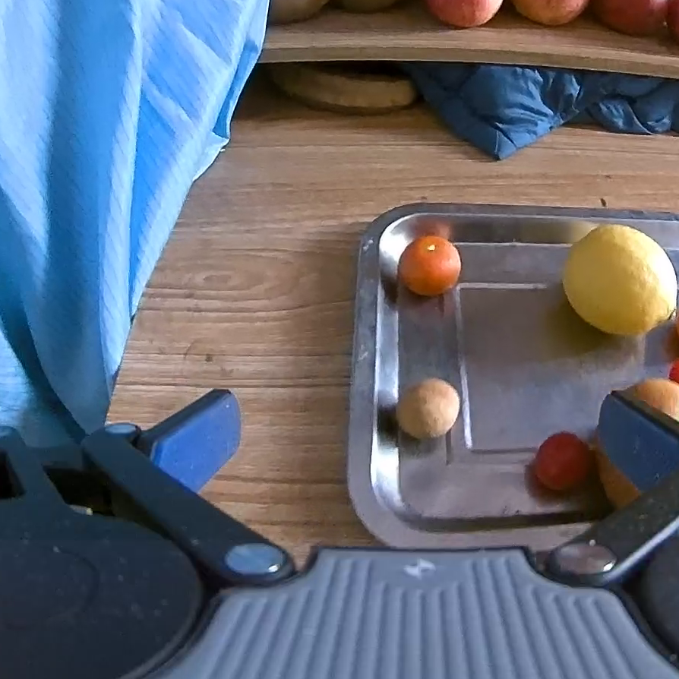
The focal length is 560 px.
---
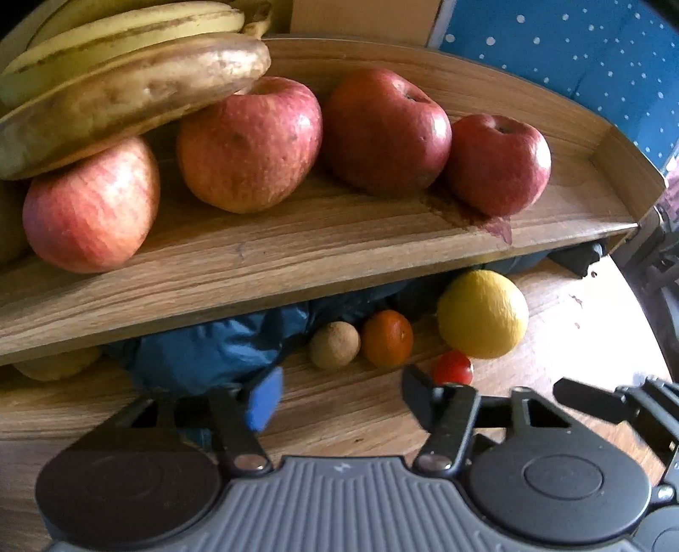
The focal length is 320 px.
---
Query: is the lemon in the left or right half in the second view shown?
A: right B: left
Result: A
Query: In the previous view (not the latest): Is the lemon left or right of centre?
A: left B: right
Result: B
